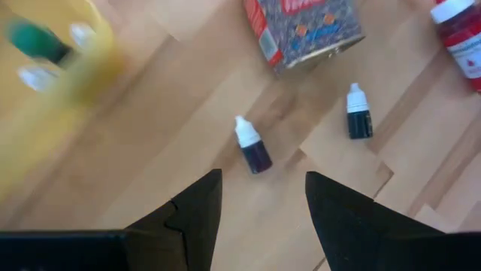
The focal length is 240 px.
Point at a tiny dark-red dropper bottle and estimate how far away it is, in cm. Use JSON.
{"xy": [249, 140], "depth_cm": 19.6}
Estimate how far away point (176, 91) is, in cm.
20.4
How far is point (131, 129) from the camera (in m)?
0.20
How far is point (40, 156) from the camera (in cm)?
19.0
